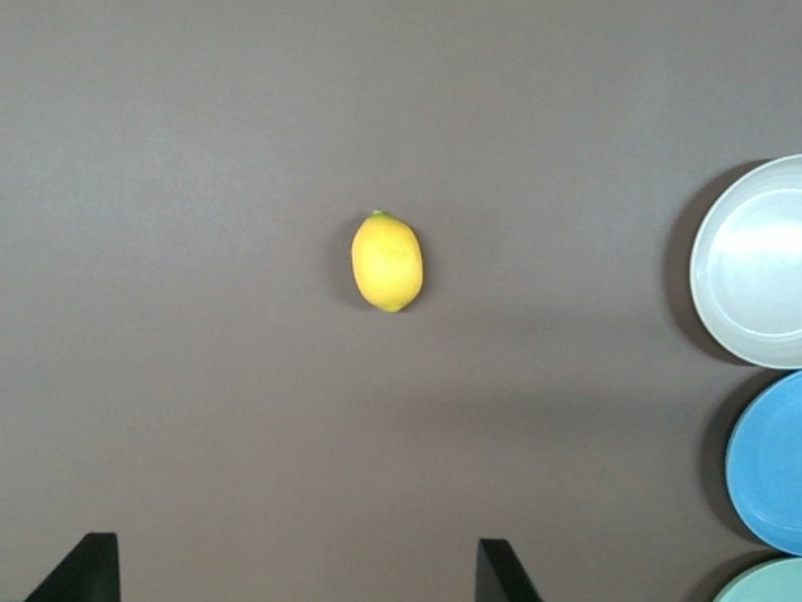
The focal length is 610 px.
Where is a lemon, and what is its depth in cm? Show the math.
Position in the image: (386, 245)
Endpoints: (387, 213), (387, 311)
Span in pixels = 311 − 213 = 98 px
True span ≈ 8.7 cm
Depth = focal length × true span / span in pixels = 610 × 8.7 / 98 = 54.2 cm
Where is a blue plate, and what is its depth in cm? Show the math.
Position in the image: (779, 461)
Endpoints: (780, 381), (780, 549)
Span in pixels = 549 − 381 = 168 px
True span ≈ 17.3 cm
Depth = focal length × true span / span in pixels = 610 × 17.3 / 168 = 62.8 cm
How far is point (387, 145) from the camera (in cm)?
56.8
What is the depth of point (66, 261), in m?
0.591
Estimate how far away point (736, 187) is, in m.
0.546
